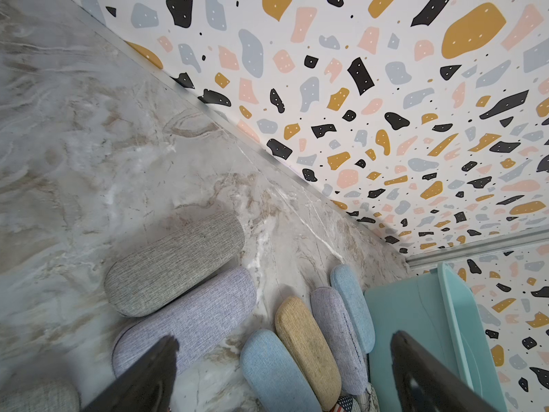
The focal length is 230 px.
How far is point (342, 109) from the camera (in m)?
0.394
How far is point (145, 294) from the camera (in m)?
0.214
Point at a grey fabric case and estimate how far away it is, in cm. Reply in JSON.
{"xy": [154, 275], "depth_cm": 22.3}
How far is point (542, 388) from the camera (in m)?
0.540
